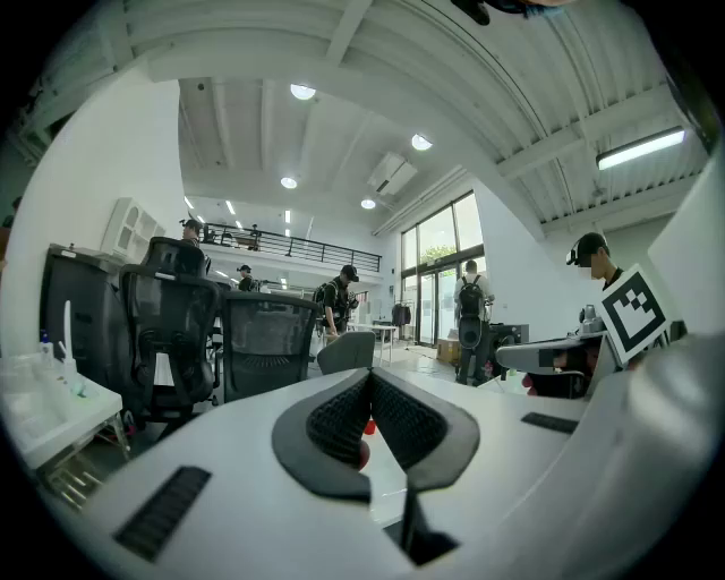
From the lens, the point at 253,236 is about 4.8 m away.
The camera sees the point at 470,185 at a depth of 3.9 m.
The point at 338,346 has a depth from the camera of 1.0 m.
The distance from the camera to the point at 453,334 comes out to 3.6 m.
